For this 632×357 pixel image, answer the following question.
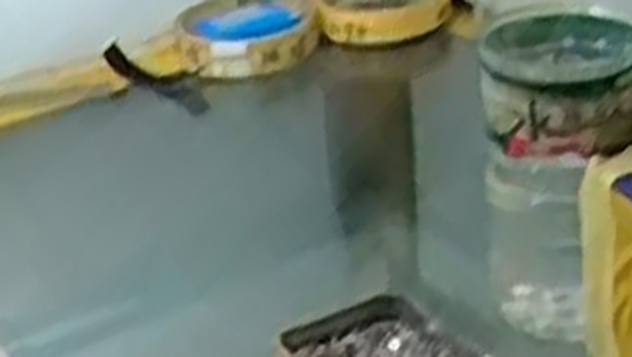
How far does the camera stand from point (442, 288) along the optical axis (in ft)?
3.553

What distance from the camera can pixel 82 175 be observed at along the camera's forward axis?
3.036 ft

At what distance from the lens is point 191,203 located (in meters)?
0.930

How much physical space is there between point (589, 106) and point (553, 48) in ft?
0.228

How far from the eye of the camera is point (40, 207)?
3.084ft

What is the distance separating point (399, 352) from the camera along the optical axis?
583 mm

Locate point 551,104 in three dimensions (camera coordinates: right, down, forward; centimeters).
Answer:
(8.5, -2.7, 53.7)

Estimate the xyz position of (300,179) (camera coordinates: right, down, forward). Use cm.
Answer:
(-1.0, 0.1, 99.2)

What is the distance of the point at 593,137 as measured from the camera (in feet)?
1.777

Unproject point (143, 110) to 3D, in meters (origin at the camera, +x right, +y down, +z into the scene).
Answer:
(-0.101, -0.040, 0.889)

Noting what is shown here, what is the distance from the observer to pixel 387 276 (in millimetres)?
1108

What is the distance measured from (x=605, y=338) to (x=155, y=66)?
1.405 ft

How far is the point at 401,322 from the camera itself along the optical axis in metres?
0.602

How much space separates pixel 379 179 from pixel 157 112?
0.913ft

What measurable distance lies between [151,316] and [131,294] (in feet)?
0.067

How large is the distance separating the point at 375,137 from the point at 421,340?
1.749ft

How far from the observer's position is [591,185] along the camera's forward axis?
1.758 ft

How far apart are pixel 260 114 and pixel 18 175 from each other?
0.153m
